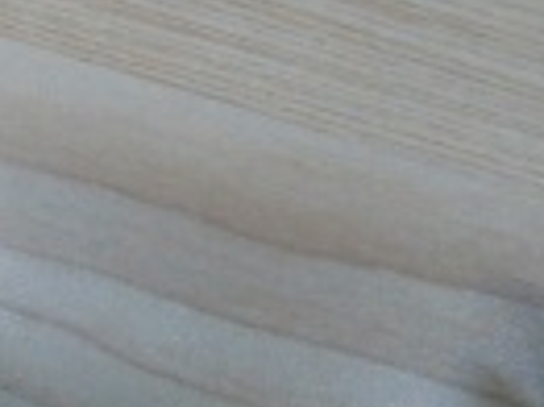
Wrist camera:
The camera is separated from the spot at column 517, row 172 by 5 in.
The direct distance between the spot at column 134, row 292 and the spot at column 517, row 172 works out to 2 in.
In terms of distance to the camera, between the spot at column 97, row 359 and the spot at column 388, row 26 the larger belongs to the spot at column 388, row 26.
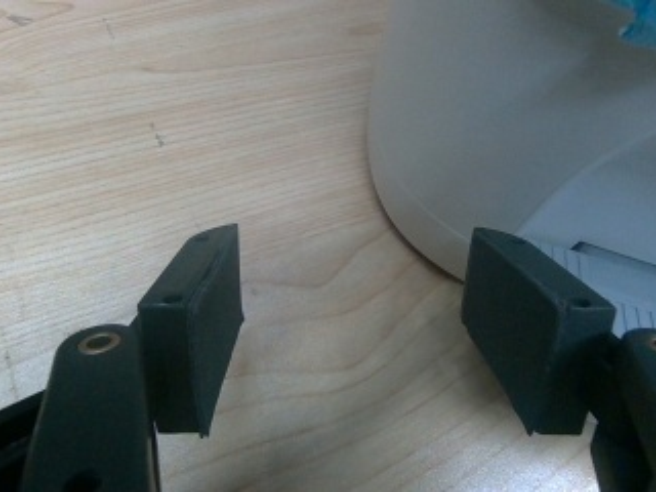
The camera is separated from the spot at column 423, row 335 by 5 in.
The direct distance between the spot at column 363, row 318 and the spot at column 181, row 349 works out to 3 in.
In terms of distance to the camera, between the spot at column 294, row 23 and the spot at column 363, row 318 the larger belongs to the spot at column 294, row 23.
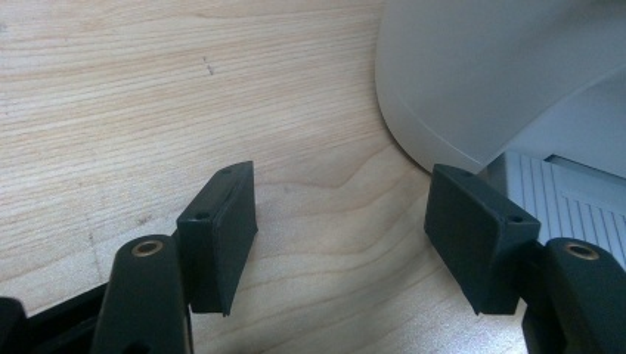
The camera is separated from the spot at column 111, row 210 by 4 in.
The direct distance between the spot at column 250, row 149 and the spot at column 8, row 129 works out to 3 in.
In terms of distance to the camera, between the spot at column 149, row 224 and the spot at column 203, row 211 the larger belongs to the spot at column 149, row 224.
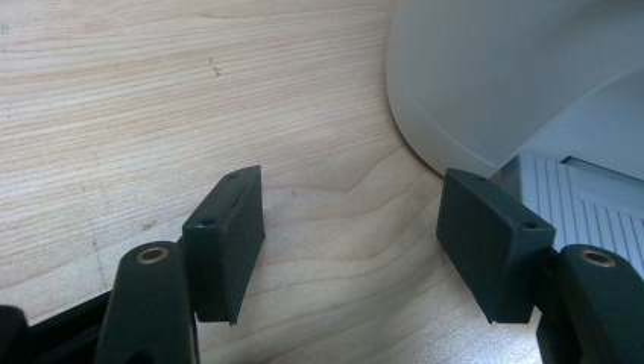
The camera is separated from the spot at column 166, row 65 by 5 in.
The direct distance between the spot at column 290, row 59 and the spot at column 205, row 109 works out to 2 in.
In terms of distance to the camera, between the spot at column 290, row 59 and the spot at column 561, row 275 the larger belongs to the spot at column 290, row 59.
